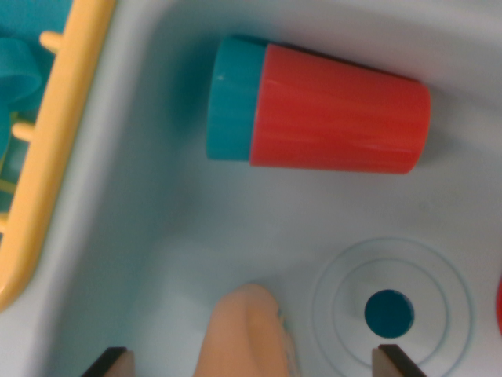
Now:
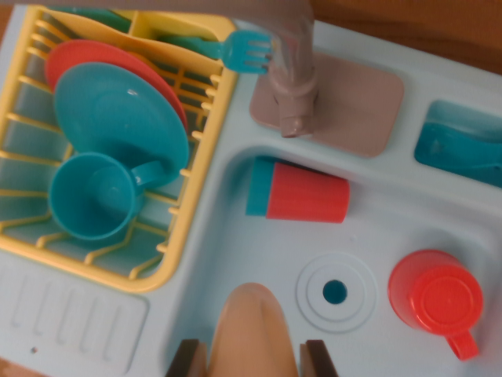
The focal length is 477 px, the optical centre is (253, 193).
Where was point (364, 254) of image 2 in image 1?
[449, 241]
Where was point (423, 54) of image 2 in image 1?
out of view
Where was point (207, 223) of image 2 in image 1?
[108, 168]
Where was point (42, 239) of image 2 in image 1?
out of view
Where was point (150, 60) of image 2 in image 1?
out of view
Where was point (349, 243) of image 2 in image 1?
[418, 219]
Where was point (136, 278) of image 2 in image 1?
out of view
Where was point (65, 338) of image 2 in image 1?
out of view
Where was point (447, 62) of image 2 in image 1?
out of view
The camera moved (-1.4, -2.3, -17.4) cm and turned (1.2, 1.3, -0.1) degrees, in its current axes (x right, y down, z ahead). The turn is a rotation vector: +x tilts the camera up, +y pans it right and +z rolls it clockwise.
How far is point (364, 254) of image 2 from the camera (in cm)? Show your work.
In image 1: (449, 241)
Lens distortion: small
Corrected for the turn = (449, 241) rotated by (-1.2, -1.3, 0.1) degrees = (437, 251)
Parallax in x = 437 - 364 = 73 px
Pixels from centre = 437 - 253 = 184 px
Depth = (focal length × move right - pixels from centre × move ahead) / parallax = (477 × (-1.4) - 184 × (-17.4)) / 73 = (-667.8 - (-3201.6)) / 73 = 2533.8 / 73 = 34.7 cm
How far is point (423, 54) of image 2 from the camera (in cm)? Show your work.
In image 1: out of view, so can't triangulate
Depth ≈ 29.3 cm
